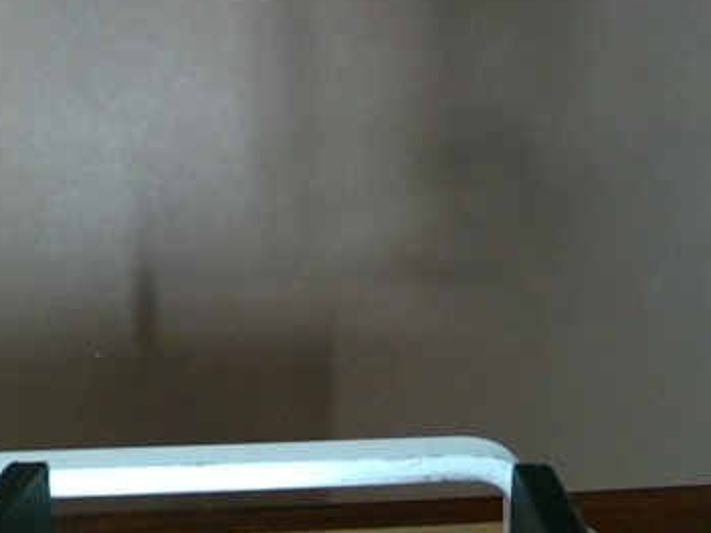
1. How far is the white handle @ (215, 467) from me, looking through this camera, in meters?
approximately 0.203 m
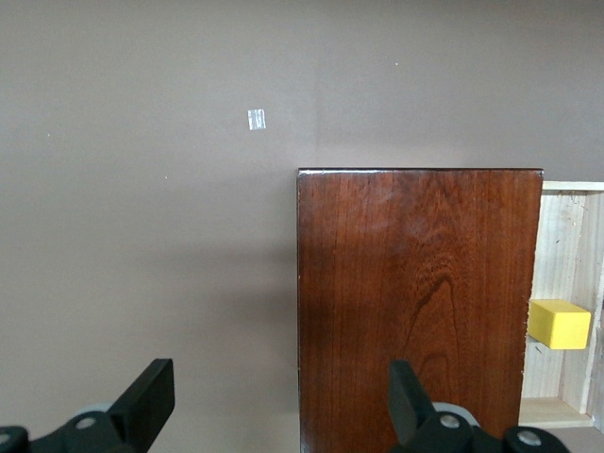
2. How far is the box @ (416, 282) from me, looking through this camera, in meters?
approximately 0.391 m
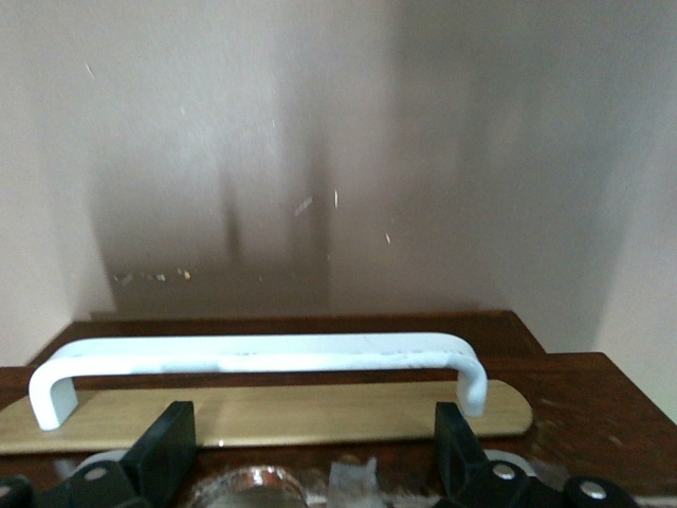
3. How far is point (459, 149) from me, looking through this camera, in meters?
approximately 0.272 m
